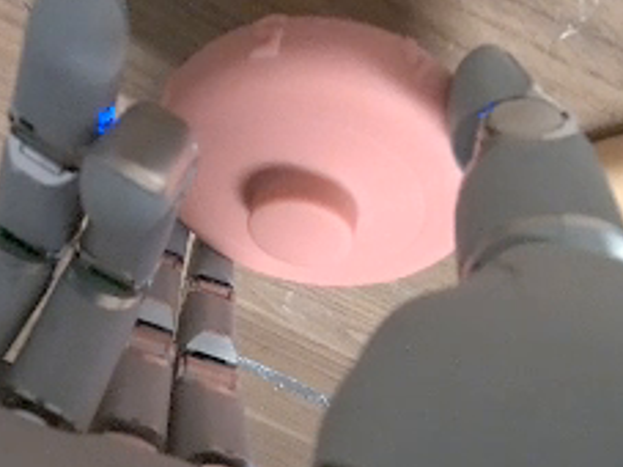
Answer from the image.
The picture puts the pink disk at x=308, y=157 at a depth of 13.4 centimeters.
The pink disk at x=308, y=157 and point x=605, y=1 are 7.9 centimeters apart.
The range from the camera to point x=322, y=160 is 13.4 centimeters.
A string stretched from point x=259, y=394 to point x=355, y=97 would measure 33.8 centimeters.
